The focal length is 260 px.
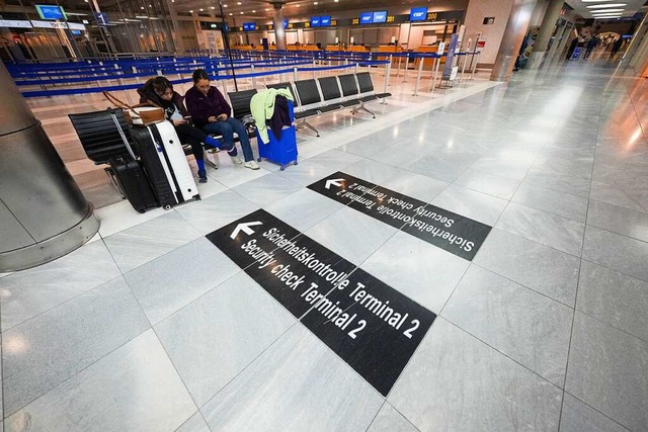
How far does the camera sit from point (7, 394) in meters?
1.36

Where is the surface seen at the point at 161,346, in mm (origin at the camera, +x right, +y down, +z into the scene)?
(-960, 772, 1551)

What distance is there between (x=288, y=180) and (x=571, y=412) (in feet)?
10.0

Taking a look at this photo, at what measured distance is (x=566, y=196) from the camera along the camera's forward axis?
3.00 m

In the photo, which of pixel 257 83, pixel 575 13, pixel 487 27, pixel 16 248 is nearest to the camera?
pixel 16 248

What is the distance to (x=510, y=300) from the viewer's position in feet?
5.92

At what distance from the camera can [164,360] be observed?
1.49m

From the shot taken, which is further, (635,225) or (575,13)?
(575,13)

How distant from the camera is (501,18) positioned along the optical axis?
1182 cm

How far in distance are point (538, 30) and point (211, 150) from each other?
22.6 metres

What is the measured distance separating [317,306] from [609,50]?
2177 inches

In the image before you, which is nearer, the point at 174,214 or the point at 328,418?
the point at 328,418

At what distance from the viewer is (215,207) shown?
2857 mm

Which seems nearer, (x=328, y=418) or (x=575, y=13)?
(x=328, y=418)

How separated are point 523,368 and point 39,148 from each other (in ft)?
11.9

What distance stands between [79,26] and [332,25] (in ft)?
58.7

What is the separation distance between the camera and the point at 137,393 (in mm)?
1352

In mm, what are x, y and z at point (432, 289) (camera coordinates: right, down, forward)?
(782, 531, 1887)

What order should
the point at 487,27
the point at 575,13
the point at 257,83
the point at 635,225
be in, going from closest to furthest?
the point at 635,225, the point at 257,83, the point at 487,27, the point at 575,13

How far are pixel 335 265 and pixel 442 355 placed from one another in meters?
0.93

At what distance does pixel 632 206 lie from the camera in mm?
2824

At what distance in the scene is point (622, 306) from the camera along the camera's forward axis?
176 centimetres

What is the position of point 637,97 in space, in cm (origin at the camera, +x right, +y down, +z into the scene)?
(976, -369, 818)
